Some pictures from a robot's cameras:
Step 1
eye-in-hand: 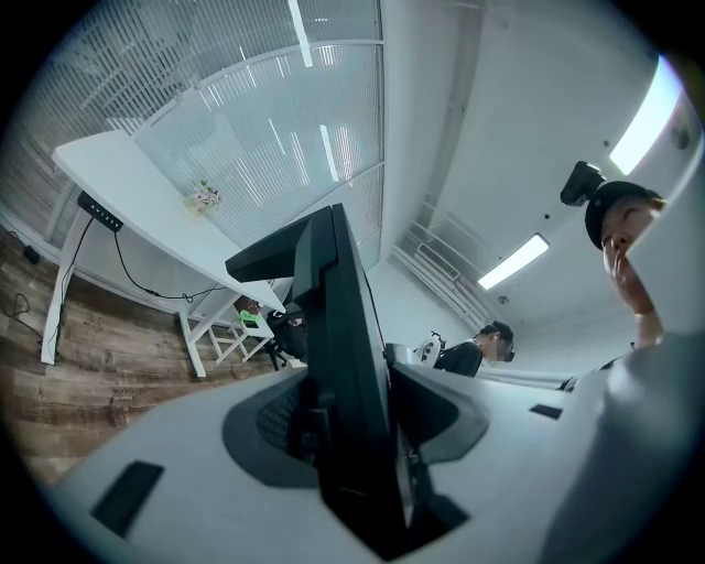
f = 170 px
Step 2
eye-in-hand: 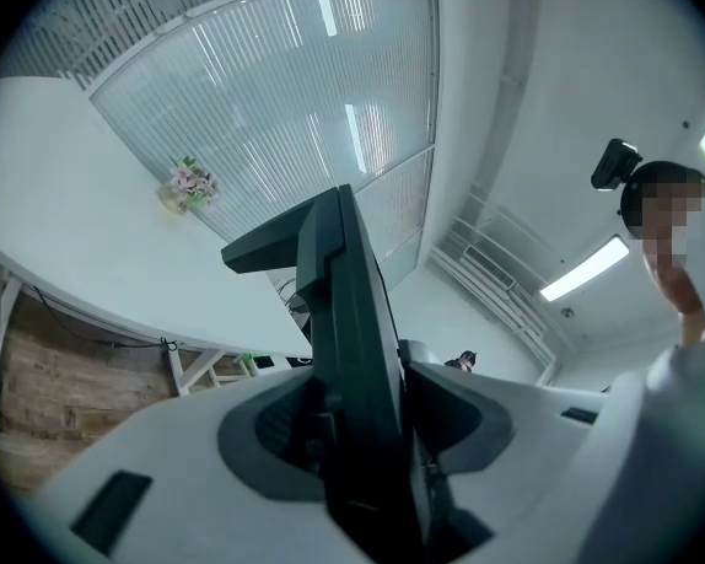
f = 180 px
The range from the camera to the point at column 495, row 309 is 253 cm.
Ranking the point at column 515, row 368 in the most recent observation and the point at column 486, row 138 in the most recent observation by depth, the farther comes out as the point at column 515, row 368 in the most recent observation.
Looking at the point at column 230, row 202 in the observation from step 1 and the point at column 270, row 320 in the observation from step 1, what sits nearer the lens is the point at column 230, row 202 in the observation from step 1.
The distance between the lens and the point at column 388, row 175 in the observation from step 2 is 114 cm.
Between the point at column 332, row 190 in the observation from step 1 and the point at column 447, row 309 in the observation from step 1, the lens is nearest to the point at column 332, row 190 in the observation from step 1.
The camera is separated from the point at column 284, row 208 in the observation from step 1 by 114 cm.
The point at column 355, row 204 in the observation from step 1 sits 168 cm from the camera.
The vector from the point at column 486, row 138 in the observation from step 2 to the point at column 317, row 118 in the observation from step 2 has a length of 211 cm.
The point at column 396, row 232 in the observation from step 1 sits 297 cm from the camera.
